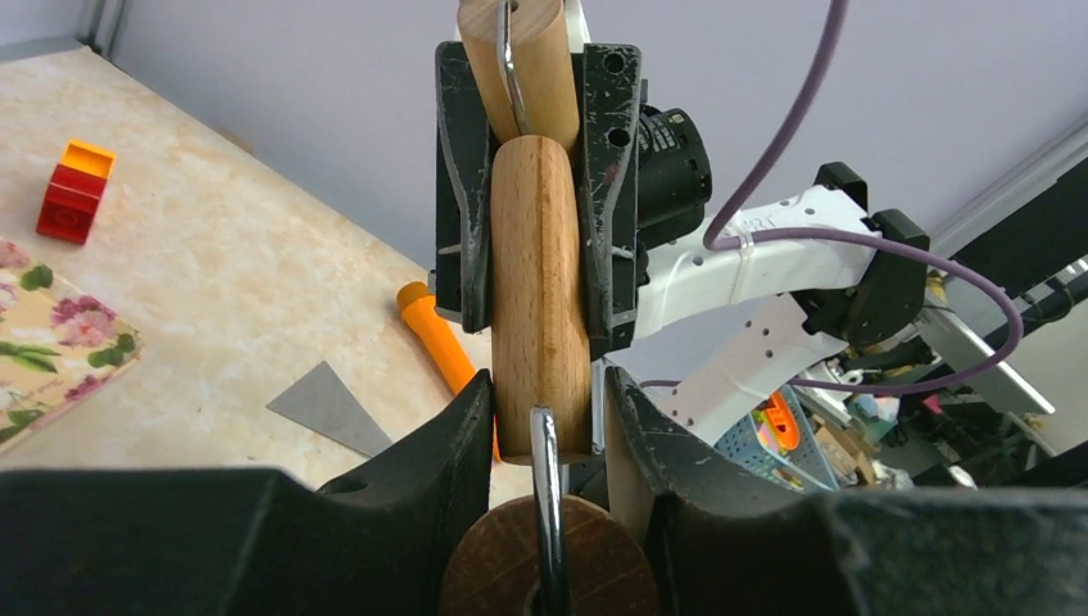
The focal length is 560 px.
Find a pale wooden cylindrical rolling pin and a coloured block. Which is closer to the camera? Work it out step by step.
Pale wooden cylindrical rolling pin: pixel (538, 324), depth ≈ 13.5 cm
Coloured block: pixel (89, 159), depth ≈ 45.4 cm
Comparison: 13.5 < 45.4
Answer: pale wooden cylindrical rolling pin
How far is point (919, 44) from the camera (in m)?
0.660
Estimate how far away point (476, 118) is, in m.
0.187
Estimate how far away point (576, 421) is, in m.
0.128
